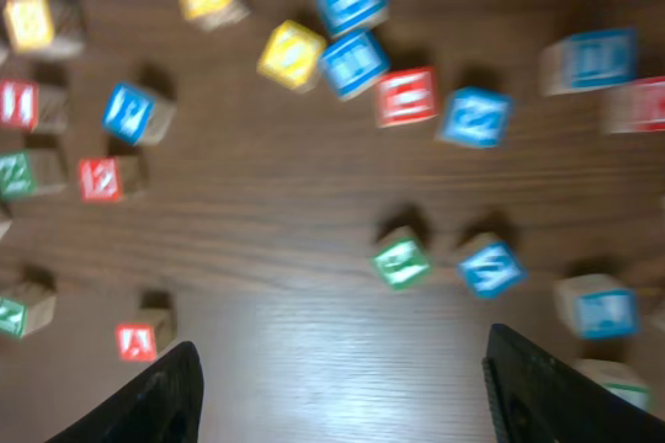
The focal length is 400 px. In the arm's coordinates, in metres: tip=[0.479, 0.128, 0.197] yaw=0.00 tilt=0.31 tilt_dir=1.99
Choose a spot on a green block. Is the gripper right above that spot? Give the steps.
Green block: pixel (8, 315)
Where the gripper would land: (368, 228)
Error right in the picture ≈ -0.285 m
Error up in the picture ≈ -0.076 m
Picture right, in the arm's axes = (cos(yaw), sin(yaw)) = (cos(0.00), sin(0.00)) = (1.000, 0.000)
Picture up, in the arm's axes = (-sin(yaw), cos(yaw)) = (0.000, 1.000)
Move = error right * picture right + error up * picture up = -0.285 * (1.000, 0.000) + (-0.076) * (0.000, 1.000) = (-0.285, -0.076) m
Target = tip + move = (0.479, 0.128) + (-0.285, -0.076) = (0.194, 0.052) m
Distance to move = sqrt((-0.285)^2 + (-0.076)^2) = 0.295 m
Lined up (within 0.02 m)? 0.295 >= 0.02, so no
